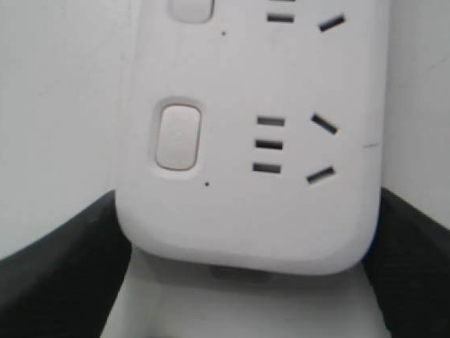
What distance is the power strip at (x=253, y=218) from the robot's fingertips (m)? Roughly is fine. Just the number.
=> 0.03
